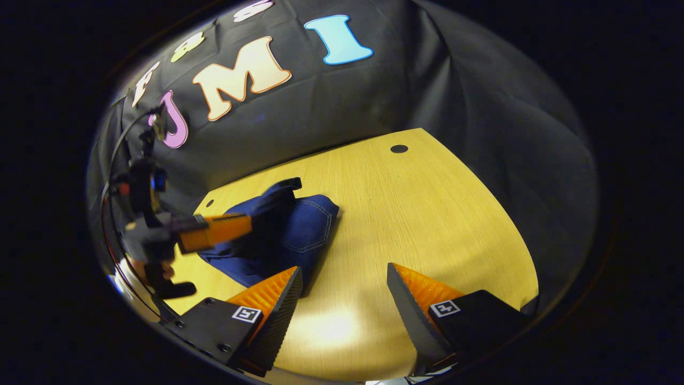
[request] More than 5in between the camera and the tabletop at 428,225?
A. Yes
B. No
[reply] A. Yes
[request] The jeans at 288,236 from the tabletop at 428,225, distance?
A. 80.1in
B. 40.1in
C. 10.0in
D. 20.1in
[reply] C. 10.0in
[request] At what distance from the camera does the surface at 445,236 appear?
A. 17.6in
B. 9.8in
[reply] B. 9.8in
